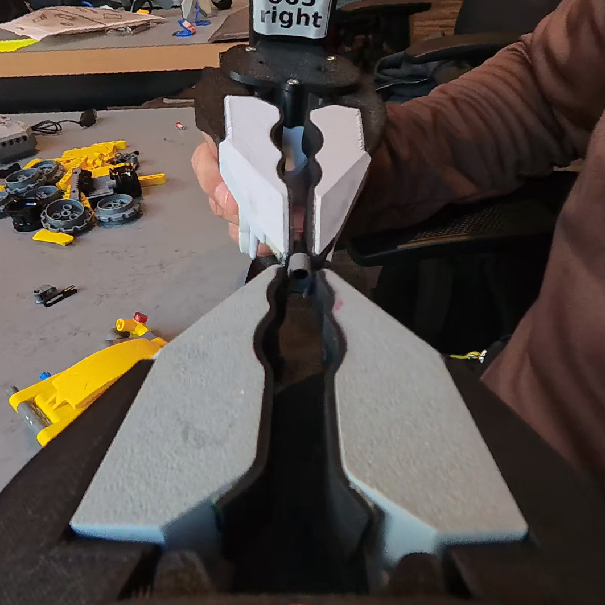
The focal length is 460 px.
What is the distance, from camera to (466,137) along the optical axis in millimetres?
351

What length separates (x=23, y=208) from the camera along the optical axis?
398 millimetres

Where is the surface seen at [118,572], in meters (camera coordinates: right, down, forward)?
(-0.024, 0.035, 0.058)

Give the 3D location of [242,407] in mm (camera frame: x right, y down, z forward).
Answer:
(-11, 19, 84)

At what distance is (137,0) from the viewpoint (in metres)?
0.82

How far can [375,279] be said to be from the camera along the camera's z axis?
1410mm

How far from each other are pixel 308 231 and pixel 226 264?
0.19 meters

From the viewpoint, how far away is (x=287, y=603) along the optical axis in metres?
0.05

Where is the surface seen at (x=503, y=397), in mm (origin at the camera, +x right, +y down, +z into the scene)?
(115, 55, 261)

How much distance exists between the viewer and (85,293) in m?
0.33

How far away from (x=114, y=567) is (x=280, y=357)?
0.23 meters

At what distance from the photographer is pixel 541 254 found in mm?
379

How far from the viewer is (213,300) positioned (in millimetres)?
315

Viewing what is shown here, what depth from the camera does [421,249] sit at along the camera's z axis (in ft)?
1.16
